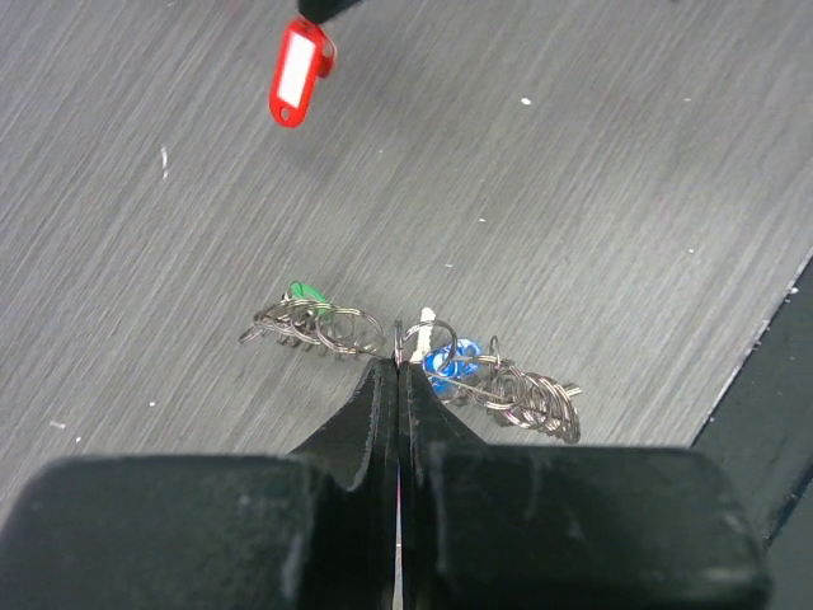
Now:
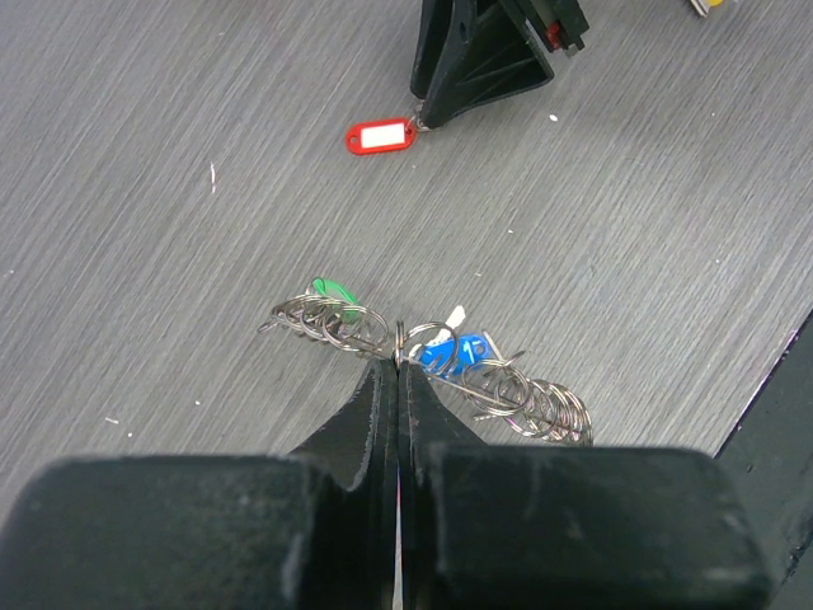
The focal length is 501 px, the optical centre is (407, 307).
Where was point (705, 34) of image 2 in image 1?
[680, 16]
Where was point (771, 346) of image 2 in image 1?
[743, 336]
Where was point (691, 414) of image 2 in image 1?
[665, 407]
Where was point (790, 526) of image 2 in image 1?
[760, 516]
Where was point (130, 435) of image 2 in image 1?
[78, 439]
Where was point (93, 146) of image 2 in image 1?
[29, 126]
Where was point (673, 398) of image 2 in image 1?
[647, 391]
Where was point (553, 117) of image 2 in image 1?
[525, 101]
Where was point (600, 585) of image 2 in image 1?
on the gripper
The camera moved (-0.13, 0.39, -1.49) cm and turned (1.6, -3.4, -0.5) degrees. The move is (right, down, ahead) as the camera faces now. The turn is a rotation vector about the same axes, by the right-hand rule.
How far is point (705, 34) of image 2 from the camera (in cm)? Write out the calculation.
Match in image 1: (680, 16)
Lens distortion: small
Without the rotation = (680, 16) rotated by (-1.6, 3.4, 0.5) degrees = (718, 27)
Disparity in x = 718 - 705 = 13 px
Pixels from centre = 718 - 407 = 311 px
Depth = (focal length * move right - pixels from centre * move ahead) / disparity = (501 * (-0.13) - 311 * (-1.49)) / 13 = (-65.13 - (-463.39)) / 13 = 398.26 / 13 = 30.6 cm
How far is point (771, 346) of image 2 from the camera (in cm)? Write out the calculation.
Match in image 1: (743, 336)
Lens distortion: small
Without the rotation = (743, 336) rotated by (-1.6, 3.4, 0.5) degrees = (788, 355)
Disparity in x = 788 - 771 = 17 px
Pixels from centre = 788 - 407 = 381 px
Depth = (focal length * move right - pixels from centre * move ahead) / disparity = (501 * (-0.13) - 381 * (-1.49)) / 17 = (-65.13 - (-567.69)) / 17 = 502.56 / 17 = 29.6 cm
